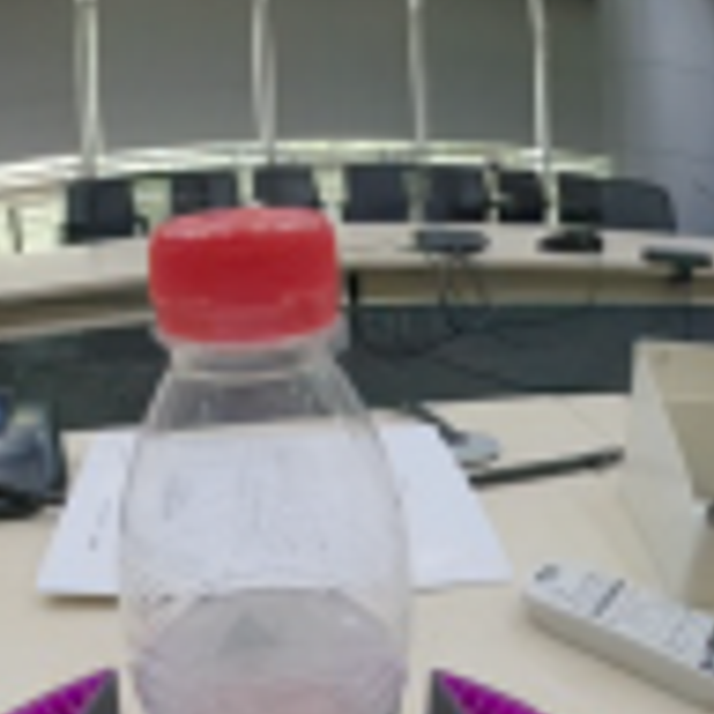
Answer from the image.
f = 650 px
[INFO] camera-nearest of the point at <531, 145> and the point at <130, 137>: The point at <130, 137>
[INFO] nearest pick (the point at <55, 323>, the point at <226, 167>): The point at <55, 323>
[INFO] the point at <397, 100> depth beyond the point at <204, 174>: 85 centimeters
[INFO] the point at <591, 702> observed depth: 27 centimeters
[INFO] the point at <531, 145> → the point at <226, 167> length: 297 centimeters
